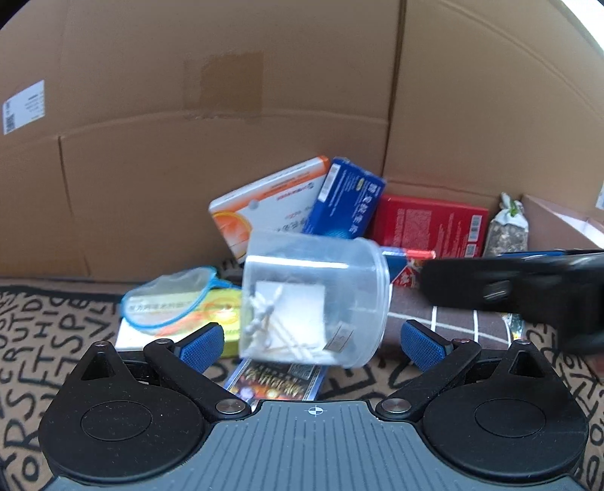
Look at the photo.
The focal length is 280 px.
### What is the distance between the camera and the red box at pixel 430,223? Tell me briefly.
It's 266 millimeters away.

### What is the distance between the camera and the surface at 135,255? Tell me briefly.
It's 259 millimeters away.

### What is the distance between the camera and the cardboard wall at pixel 226,94? Tell me briefly.
It's 207 millimeters away.

### What is the distance between the camera and the orange-and-white medicine box at pixel 264,204? Tell me briefly.
It's 249 millimeters away.

### What is the distance between the camera and the blue box at pixel 345,198? Tell me briefly.
It's 248 millimeters away.

